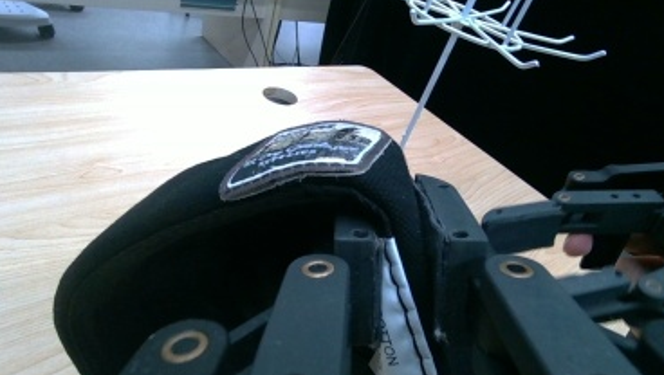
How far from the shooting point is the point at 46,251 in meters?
0.274

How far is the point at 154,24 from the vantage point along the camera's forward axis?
6.329 feet

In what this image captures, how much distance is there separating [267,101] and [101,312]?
42.9cm

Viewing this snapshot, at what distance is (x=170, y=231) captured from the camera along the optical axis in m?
0.101

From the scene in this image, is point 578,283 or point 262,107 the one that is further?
point 262,107

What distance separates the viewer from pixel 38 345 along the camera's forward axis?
22.9 cm

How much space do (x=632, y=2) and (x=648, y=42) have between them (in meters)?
0.094

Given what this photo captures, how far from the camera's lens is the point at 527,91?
102.3 cm

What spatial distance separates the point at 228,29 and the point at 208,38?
21.7 cm

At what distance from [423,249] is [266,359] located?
4.9 centimetres

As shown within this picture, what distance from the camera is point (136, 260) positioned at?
0.360ft

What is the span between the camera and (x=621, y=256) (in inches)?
7.62

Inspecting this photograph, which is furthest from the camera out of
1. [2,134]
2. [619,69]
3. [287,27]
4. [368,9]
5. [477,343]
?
[287,27]

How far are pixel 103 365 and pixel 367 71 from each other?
2.159 feet

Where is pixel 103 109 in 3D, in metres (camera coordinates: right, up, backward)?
(-0.235, 0.081, -0.412)

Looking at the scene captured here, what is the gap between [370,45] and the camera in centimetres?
138.5

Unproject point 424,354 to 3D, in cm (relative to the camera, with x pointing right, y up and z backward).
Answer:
(2.1, -3.7, -8.6)

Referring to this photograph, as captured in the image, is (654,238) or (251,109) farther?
(251,109)

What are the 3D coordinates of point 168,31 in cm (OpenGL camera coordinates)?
(-78.9, 75.8, -191.8)

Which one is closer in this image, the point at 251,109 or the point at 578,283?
the point at 578,283

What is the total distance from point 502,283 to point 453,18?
25.8 cm

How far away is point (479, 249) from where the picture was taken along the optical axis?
0.080 metres

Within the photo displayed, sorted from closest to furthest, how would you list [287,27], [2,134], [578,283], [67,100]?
[578,283] → [2,134] → [67,100] → [287,27]
